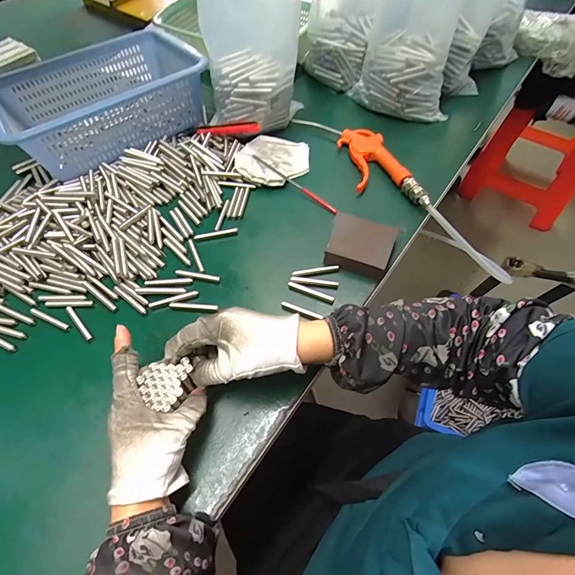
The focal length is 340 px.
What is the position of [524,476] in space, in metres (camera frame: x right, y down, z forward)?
(0.122, 0.097, 0.178)

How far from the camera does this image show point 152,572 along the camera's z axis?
0.235 meters

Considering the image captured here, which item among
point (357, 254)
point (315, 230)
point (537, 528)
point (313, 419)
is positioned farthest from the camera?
point (313, 419)

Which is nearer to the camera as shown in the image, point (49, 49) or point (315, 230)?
point (315, 230)

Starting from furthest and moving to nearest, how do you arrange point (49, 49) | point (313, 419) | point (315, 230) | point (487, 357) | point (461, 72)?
point (49, 49) → point (461, 72) → point (313, 419) → point (315, 230) → point (487, 357)

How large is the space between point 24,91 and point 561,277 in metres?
1.111

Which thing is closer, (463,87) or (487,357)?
(487,357)

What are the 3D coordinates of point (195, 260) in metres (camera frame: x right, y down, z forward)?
(-0.119, -0.036, 0.447)

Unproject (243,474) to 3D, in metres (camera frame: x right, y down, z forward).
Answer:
(-0.041, 0.172, 0.317)

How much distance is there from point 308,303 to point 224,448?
6.98 inches

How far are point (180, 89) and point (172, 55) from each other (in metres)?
0.124

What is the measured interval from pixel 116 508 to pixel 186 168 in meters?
0.437

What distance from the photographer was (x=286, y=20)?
473 millimetres

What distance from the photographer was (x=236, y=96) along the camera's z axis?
53.4cm

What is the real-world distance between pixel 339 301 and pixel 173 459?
0.784ft

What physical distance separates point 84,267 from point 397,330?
1.260 feet

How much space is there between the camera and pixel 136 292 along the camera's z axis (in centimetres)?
41.9

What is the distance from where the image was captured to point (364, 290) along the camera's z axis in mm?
418

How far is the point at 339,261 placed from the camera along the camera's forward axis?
1.389ft

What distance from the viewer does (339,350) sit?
0.987ft

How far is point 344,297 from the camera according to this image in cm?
41.6

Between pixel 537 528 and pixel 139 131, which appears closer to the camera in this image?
pixel 537 528

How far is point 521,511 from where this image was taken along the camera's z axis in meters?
0.179
